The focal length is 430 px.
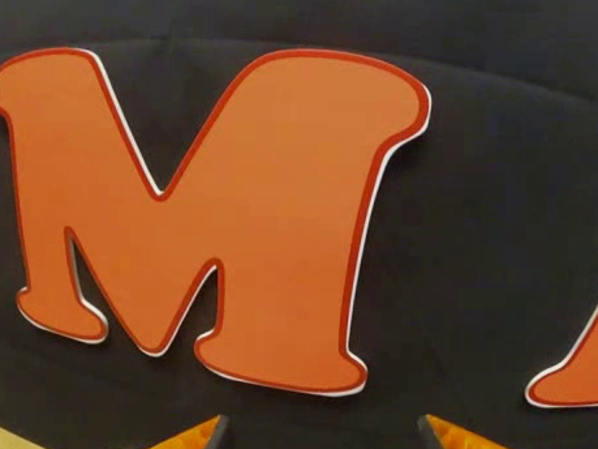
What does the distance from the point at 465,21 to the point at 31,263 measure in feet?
1.360

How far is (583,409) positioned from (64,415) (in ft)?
2.008

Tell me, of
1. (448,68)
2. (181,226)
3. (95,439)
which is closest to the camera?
(448,68)

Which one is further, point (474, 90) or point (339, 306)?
point (339, 306)

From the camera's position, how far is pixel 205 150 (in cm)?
27.0

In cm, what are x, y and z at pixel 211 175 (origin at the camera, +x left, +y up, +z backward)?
(5.9, 3.8, -27.5)

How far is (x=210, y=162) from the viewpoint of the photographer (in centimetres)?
27.2

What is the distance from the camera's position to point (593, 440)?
316mm

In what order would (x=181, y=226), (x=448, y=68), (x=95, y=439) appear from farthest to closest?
1. (x=95, y=439)
2. (x=181, y=226)
3. (x=448, y=68)

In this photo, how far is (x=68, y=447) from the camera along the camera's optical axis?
474 mm

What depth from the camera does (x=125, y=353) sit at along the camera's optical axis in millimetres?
353

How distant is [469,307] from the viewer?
0.930 feet

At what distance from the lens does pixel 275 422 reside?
35.6 cm

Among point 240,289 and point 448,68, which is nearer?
point 448,68

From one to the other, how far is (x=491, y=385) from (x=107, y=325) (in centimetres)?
34.7

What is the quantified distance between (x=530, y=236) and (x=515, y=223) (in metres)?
0.017

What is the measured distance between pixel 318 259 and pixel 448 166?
0.113 meters

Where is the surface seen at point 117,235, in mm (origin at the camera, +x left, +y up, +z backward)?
(141, -8, -302)

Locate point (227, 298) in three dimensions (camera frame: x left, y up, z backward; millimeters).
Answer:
(54, -62, -306)

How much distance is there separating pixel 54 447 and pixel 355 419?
20.10 inches

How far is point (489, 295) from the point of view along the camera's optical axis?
0.913ft

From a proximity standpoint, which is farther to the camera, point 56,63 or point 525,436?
point 525,436

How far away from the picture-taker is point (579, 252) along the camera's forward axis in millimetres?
255
